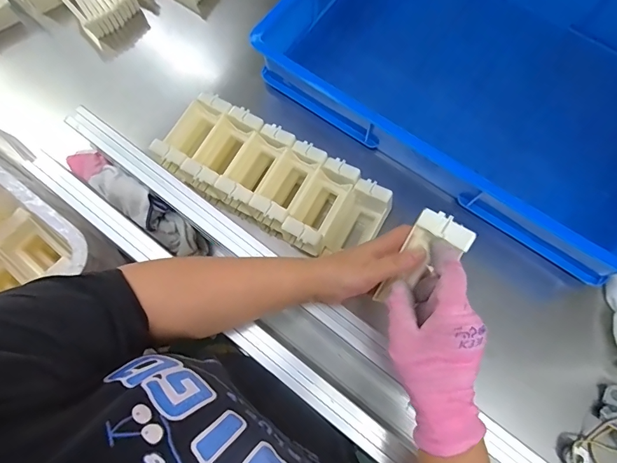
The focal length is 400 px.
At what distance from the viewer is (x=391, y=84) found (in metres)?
0.656

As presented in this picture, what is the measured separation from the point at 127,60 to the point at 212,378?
2.227 ft

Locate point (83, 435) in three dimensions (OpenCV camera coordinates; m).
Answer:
(-0.115, 0.105, 0.204)

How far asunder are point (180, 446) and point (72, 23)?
0.784 meters

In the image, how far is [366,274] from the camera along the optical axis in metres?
0.356

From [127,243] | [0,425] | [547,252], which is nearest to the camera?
[0,425]

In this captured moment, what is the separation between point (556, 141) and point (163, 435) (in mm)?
682

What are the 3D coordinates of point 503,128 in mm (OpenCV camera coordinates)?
(319, -169, 651)

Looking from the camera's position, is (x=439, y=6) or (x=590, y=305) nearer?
(x=590, y=305)

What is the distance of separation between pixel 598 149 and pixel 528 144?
0.323 feet

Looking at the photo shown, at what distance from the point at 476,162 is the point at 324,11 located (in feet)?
1.196

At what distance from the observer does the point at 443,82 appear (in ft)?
2.170

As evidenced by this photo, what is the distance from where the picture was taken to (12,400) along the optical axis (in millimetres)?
198

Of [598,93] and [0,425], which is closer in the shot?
[0,425]

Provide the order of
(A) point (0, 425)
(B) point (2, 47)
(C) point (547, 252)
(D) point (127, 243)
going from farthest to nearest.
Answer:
1. (B) point (2, 47)
2. (C) point (547, 252)
3. (D) point (127, 243)
4. (A) point (0, 425)

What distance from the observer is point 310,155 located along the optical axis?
54.3 centimetres

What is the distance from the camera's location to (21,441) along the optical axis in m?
0.187

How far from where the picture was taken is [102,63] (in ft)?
2.439

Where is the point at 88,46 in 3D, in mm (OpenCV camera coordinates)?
(-407, -343, 735)

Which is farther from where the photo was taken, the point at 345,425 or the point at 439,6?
the point at 439,6

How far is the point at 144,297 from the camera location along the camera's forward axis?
34.2 cm

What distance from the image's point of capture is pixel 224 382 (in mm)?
311

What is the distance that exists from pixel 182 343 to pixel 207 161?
0.270 meters
